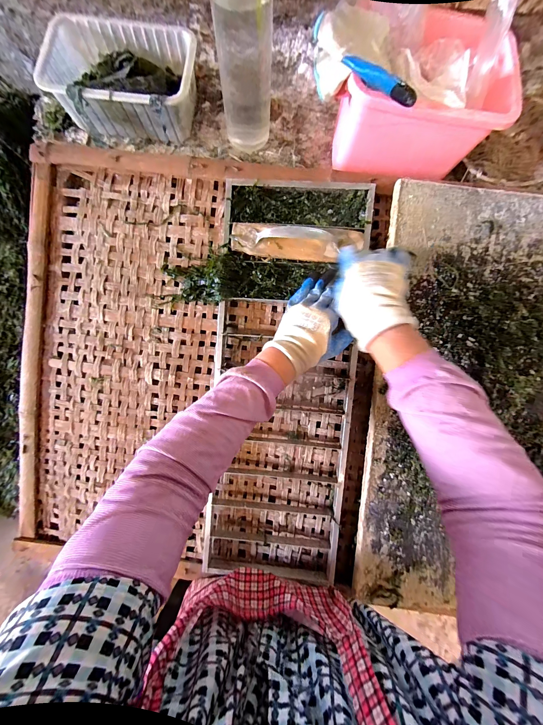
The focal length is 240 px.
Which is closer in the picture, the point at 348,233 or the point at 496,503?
the point at 496,503

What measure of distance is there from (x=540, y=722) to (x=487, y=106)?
69.5 centimetres

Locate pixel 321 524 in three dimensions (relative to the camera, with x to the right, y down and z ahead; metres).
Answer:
(0.097, 0.313, 0.471)

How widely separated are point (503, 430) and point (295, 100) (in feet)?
2.363

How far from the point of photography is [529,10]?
0.393 meters

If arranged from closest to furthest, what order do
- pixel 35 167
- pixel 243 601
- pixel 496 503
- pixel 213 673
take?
pixel 213 673 < pixel 496 503 < pixel 243 601 < pixel 35 167

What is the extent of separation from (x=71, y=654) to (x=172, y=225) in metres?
0.520

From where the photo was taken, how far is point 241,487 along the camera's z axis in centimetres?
48.0

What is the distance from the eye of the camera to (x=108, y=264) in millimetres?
453

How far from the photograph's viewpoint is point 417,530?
433mm

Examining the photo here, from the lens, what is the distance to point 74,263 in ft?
1.502

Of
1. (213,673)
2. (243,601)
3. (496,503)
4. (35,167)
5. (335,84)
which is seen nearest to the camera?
(213,673)

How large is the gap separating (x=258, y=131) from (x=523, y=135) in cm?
57.8

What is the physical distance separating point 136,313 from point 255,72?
43.8 cm

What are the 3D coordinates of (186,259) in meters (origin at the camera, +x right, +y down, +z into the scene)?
(-0.156, -0.189, 0.447)

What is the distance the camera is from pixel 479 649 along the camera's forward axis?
160 millimetres

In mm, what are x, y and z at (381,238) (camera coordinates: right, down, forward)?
(192, -217, 426)

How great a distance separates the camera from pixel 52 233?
0.460 metres

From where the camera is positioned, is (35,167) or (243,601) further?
(35,167)

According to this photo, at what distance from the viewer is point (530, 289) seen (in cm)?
41.1

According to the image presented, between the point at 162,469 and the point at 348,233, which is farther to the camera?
the point at 348,233

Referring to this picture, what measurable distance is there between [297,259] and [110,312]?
0.357 meters

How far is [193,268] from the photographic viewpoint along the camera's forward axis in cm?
43.8
